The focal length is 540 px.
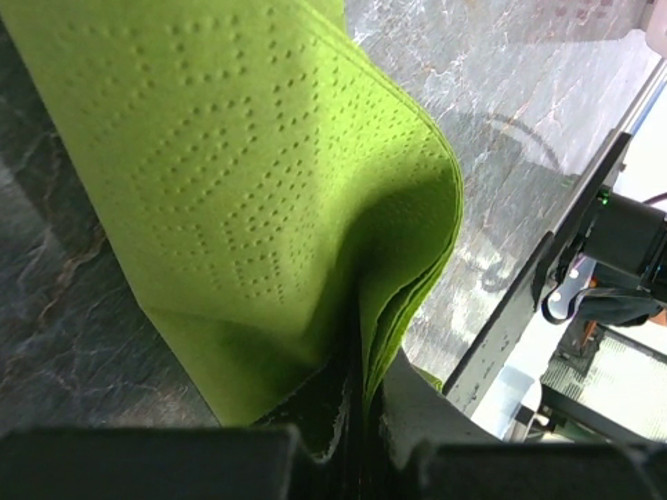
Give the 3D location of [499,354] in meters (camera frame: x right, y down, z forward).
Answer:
(0.134, 0.084, 0.428)

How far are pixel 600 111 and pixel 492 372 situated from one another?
0.699 ft

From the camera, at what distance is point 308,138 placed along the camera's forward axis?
8.3cm

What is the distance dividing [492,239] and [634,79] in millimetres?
268

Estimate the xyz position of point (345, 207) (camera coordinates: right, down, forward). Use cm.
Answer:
(0.2, -0.8, 10.2)

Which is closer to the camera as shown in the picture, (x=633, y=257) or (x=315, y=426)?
(x=315, y=426)

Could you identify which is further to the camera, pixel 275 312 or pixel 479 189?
pixel 479 189

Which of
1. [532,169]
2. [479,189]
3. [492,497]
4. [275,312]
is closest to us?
[492,497]

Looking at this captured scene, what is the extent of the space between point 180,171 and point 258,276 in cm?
2.6

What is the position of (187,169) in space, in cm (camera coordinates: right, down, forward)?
(-2.0, -1.1, 7.6)

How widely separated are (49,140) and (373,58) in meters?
0.07

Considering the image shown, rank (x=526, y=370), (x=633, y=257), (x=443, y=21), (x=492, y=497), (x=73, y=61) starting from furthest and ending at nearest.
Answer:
(x=526, y=370), (x=633, y=257), (x=443, y=21), (x=73, y=61), (x=492, y=497)

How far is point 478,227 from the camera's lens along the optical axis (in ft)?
0.79

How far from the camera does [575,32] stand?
0.773 feet

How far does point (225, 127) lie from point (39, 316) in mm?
38

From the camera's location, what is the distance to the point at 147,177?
0.248 feet

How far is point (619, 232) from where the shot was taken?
0.44m

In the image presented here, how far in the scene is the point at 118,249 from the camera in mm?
82

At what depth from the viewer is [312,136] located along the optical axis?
0.08 meters

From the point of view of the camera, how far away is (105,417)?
0.326ft

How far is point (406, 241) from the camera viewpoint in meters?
0.11

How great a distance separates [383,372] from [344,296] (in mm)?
25

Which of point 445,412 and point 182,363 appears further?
point 182,363
